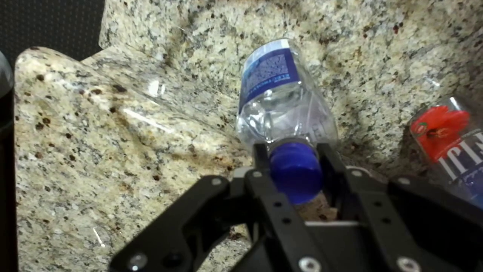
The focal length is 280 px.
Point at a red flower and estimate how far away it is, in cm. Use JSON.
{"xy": [436, 127], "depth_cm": 25.9}
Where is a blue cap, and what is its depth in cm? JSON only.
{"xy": [296, 169], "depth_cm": 14.6}
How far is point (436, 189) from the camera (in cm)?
11.5
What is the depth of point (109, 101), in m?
0.21
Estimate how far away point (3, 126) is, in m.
1.45
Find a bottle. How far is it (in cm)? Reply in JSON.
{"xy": [285, 120], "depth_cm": 18.3}
